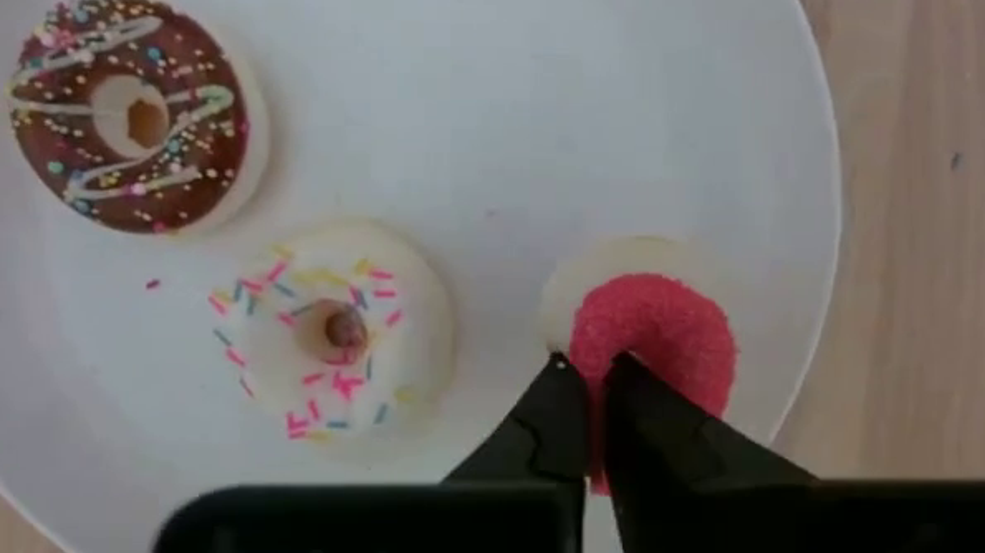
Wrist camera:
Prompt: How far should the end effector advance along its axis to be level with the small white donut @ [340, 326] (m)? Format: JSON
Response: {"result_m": 0.010}

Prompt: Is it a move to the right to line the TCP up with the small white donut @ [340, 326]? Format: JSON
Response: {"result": false}

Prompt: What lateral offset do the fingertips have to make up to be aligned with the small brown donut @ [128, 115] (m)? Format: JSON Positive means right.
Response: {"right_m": -0.093}

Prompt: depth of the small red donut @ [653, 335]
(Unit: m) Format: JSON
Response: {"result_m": 0.100}

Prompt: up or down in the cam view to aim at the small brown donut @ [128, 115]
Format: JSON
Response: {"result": "up"}

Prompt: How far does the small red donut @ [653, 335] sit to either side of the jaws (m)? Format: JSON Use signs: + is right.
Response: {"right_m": 0.012}

